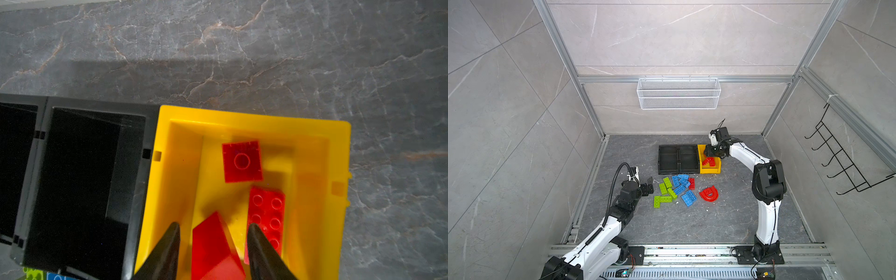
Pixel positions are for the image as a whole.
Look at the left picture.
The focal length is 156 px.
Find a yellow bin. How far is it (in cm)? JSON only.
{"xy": [242, 116], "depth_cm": 9.9}
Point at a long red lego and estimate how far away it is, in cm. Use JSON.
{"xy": [266, 213], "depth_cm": 13.9}
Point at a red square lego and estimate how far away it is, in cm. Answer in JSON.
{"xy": [242, 161], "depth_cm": 13.1}
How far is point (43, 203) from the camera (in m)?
0.14
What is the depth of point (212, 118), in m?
0.10
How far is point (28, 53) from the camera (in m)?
0.28
